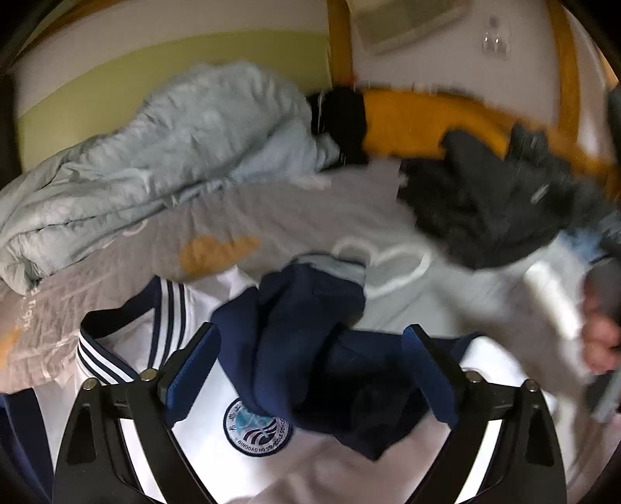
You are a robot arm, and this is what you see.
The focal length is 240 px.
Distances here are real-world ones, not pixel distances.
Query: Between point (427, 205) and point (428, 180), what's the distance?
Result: 0.036 m
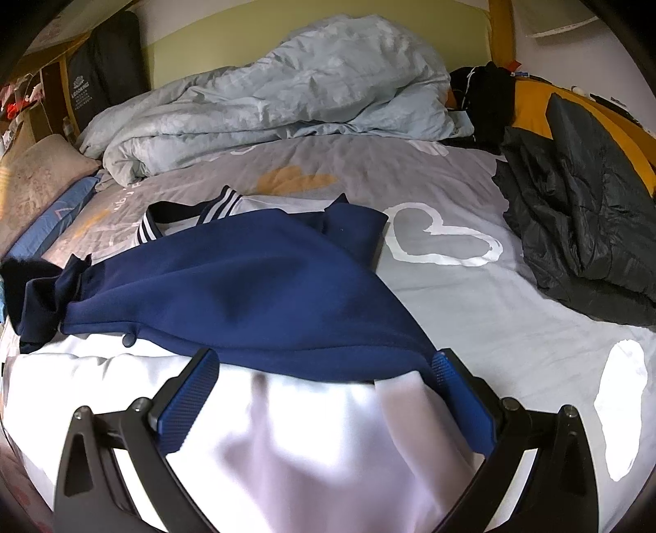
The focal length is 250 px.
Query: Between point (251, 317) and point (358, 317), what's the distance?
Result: 0.074 m
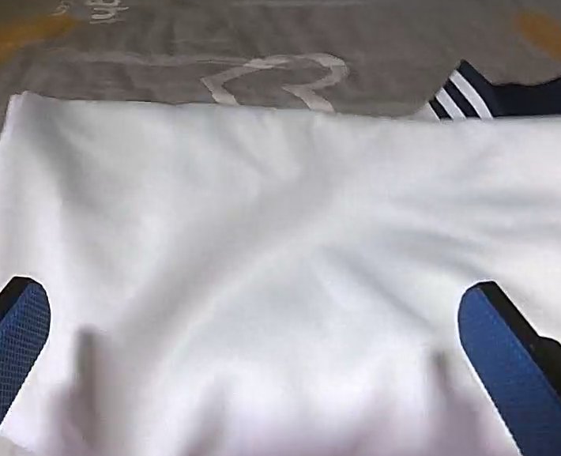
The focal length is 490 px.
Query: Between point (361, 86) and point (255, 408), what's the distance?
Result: 0.275 m
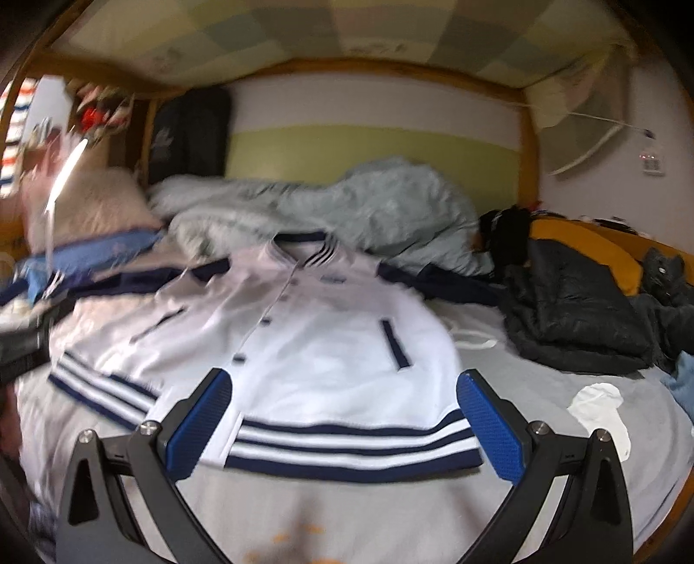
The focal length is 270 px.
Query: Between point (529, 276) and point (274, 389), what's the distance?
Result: 0.386 m
